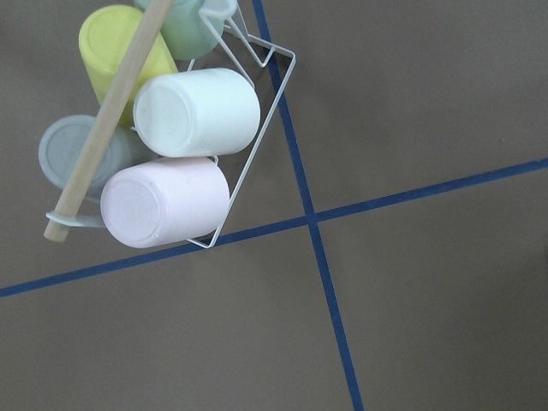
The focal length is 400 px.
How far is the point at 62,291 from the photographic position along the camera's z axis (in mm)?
445

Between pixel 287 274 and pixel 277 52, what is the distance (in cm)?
23.7

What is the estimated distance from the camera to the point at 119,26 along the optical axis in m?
0.284

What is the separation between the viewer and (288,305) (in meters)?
0.418

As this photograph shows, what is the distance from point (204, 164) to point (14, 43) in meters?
0.327

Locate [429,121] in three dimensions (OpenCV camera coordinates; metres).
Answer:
(0.160, -0.090, 0.412)

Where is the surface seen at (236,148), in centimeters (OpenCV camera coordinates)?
(-3.2, -5.0, 33.5)

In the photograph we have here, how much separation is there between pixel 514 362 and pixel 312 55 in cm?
37.4

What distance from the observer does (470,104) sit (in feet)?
1.339

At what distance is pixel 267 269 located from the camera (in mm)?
422

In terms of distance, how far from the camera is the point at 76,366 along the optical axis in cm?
43.9

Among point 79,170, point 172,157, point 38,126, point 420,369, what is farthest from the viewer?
point 38,126

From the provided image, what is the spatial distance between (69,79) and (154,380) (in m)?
0.351

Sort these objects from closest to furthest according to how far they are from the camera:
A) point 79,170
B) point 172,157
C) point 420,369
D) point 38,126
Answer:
point 79,170, point 172,157, point 420,369, point 38,126

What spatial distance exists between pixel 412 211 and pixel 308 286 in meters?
0.132

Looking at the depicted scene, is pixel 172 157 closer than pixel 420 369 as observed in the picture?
Yes

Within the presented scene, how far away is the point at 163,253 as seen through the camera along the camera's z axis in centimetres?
43.4

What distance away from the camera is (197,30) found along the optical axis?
12.66 inches

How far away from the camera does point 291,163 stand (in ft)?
1.392

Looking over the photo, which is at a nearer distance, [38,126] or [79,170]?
[79,170]

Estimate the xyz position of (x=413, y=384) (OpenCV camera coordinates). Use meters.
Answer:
(0.140, 0.179, 0.401)

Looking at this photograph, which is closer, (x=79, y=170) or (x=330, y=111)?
(x=79, y=170)

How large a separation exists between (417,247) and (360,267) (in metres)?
0.062
